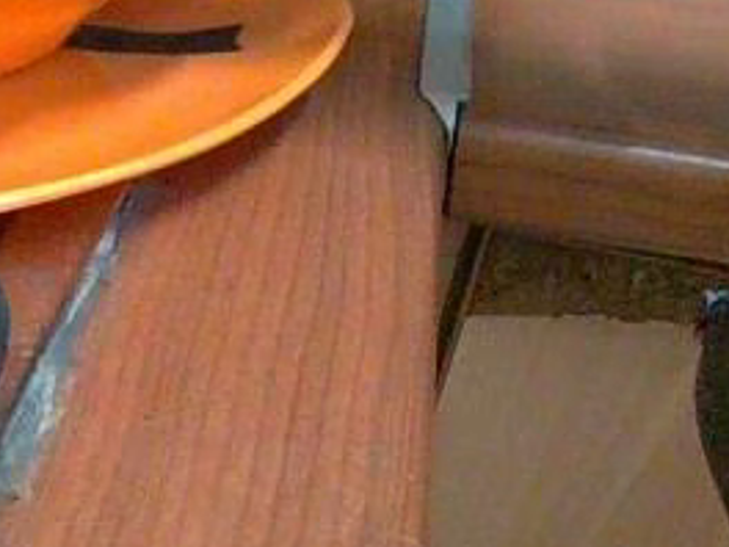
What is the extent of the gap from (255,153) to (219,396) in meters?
0.079

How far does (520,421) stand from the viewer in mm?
378

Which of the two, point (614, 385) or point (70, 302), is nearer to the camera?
point (70, 302)

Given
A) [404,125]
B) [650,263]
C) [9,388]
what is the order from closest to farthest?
[9,388], [404,125], [650,263]

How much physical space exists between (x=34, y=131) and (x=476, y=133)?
4.69 inches

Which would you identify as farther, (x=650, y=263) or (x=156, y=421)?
(x=650, y=263)

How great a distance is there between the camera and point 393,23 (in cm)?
31.8

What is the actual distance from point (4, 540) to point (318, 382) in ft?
0.200

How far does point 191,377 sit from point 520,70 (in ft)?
0.535

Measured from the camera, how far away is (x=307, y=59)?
244 millimetres

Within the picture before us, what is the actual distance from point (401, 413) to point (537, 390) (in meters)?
0.184

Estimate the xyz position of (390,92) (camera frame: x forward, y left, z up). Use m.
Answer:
(0.284, -0.006, 0.046)

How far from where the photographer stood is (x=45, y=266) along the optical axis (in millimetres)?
199

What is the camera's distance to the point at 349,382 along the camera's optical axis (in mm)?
195

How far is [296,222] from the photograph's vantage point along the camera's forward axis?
0.758ft

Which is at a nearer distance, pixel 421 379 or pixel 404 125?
pixel 421 379

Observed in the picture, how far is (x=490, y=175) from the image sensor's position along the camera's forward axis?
299 millimetres

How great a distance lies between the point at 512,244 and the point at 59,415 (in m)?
0.175

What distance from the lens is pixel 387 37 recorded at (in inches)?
12.17

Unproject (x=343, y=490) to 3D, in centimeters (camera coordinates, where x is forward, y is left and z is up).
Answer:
(17.5, 0.3, -3.4)

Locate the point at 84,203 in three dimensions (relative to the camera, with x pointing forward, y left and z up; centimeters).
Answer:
(21.6, 5.5, 1.4)

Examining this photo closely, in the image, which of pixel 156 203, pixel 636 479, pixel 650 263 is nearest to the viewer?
pixel 156 203

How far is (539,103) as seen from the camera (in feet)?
0.996
